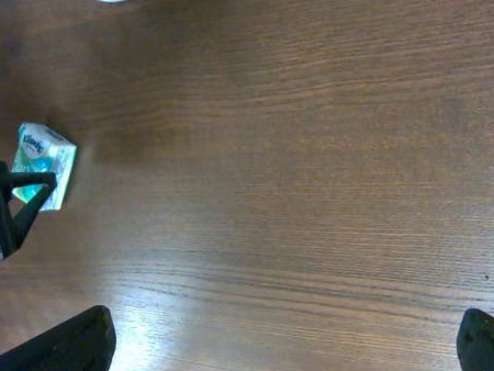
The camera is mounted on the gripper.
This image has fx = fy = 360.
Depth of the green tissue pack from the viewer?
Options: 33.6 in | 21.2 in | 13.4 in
13.4 in
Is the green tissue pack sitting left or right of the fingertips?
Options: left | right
left
